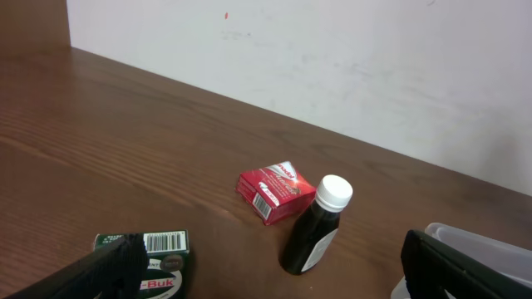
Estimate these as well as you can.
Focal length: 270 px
Prompt: to bring the green box @ (158, 254) to the red box @ (276, 193), closer to camera or farther from camera?
A: closer
B: farther
Response: B

Prompt: If the green box @ (158, 254) stays put, which way does the bottle go to reach it, right or left?
A: left
B: right
Response: A

Prompt: Would the gripper, opening to 78 millimetres, be too small for the bottle?
A: No
B: Yes
Response: A

Prompt: Horizontally in the photo, is the path from the bottle to the container @ (487, 244) to the right or to the left?
A: left
B: right
Response: B

Prompt: From the camera's view, does the container @ (487, 244) sit to the right or to the left of the red box @ (276, 193)?
A: right
B: left
Response: A

Prompt: With respect to the picture, does the container @ (487, 244) head down or up to reach the red box @ (276, 193)?
A: down
B: up
Response: B

